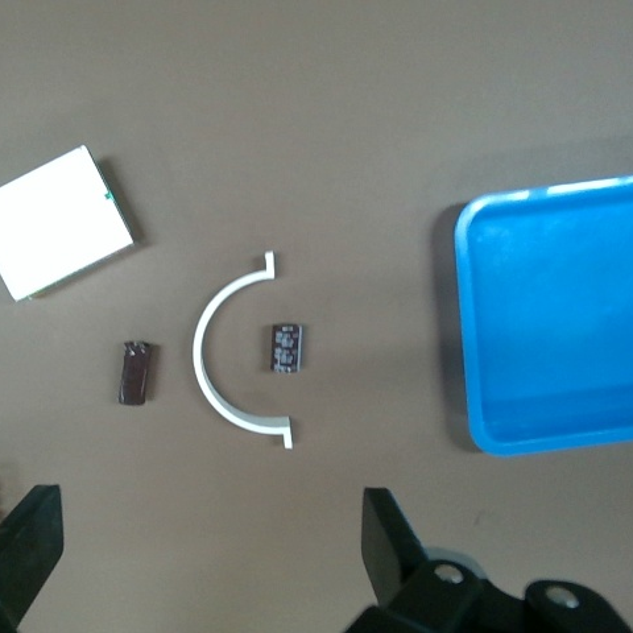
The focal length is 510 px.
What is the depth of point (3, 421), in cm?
54.5
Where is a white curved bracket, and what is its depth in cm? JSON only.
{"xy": [253, 422], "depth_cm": 52.7}
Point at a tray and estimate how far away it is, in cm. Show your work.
Position in the image: (561, 263)
Edges: (556, 186), (575, 446)
Size in pixels = sqrt((575 - 556)^2 + (446 - 186)^2) = 261 px
Actual size ≈ 26.3 cm
Distance from the camera = focal length * actual size / size in pixels = 510 * 26.3 / 261 = 51.4 cm
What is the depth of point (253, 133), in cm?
51.1
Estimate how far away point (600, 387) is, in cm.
53.9
